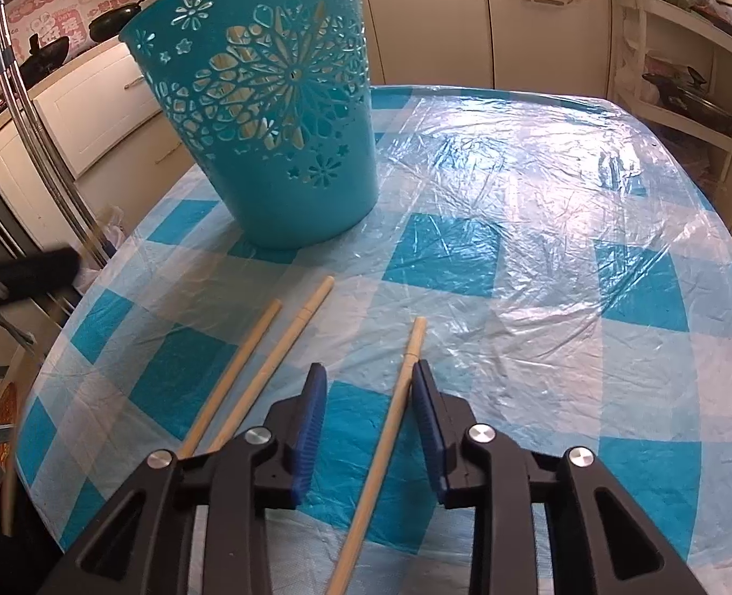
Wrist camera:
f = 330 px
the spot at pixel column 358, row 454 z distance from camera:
11.4 centimeters
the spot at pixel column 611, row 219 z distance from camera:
15.9 centimeters
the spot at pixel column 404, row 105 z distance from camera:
30.3 centimeters
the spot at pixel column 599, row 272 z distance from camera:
13.9 centimeters
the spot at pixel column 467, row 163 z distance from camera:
21.8 centimeters
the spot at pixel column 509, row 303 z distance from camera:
14.2 centimeters
